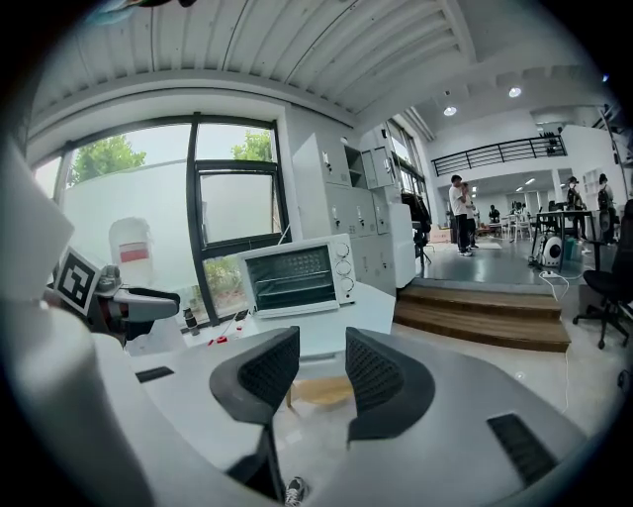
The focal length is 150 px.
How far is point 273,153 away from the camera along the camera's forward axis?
1.531m

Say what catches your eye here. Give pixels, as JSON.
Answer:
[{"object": "oven", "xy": [295, 278]}]

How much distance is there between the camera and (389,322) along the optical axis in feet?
1.292

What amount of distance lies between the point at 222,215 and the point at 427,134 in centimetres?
743.0

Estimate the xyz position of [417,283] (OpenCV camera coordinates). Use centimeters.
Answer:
(130.5, 39.0, 176.7)

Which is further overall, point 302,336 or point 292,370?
point 302,336

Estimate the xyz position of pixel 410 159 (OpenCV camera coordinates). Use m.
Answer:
(3.161, -3.284, 4.213)

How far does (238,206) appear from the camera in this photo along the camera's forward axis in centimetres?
140.1

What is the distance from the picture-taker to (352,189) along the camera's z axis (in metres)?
1.210

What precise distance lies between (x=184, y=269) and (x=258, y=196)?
104.5 cm

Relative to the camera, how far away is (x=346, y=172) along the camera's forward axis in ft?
3.852

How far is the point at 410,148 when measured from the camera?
4383mm

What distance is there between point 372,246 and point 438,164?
6483 mm

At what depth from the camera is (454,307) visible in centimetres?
115.4

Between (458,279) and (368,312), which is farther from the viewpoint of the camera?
(458,279)

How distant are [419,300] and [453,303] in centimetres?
37.0

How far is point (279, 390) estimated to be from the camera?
0.074 metres

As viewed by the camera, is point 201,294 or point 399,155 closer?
point 201,294
